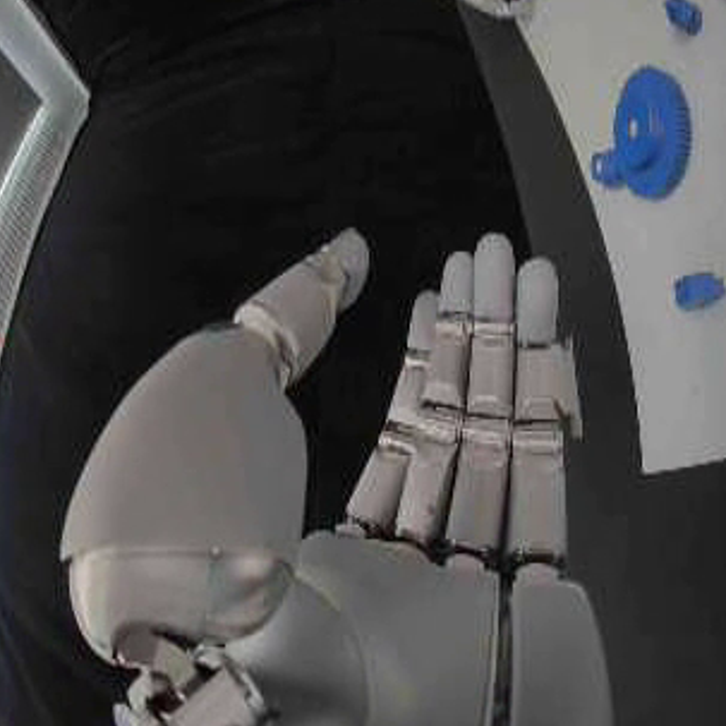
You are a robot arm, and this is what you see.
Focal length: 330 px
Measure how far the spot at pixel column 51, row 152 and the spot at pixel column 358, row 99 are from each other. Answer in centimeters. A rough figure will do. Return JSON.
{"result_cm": 150}
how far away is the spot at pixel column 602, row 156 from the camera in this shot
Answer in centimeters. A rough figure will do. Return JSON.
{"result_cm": 17}
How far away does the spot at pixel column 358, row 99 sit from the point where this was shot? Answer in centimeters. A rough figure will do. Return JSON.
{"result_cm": 74}
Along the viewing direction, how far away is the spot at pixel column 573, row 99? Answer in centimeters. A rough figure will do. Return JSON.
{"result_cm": 21}
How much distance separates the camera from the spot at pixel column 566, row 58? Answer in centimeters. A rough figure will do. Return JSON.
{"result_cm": 20}
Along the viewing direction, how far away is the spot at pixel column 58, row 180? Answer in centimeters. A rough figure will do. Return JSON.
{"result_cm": 103}
